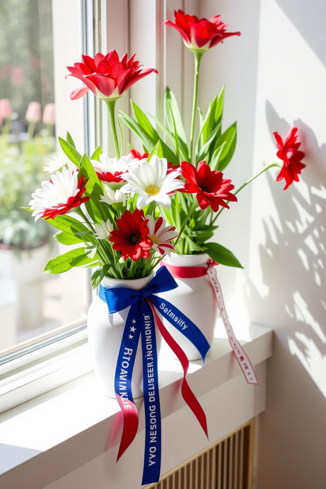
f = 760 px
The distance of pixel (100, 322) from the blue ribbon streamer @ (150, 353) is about seven centimetres.
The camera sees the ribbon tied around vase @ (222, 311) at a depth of one hundred three centimetres.
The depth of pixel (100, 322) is ninety-one centimetres.
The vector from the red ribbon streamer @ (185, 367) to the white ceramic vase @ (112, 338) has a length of ten centimetres.
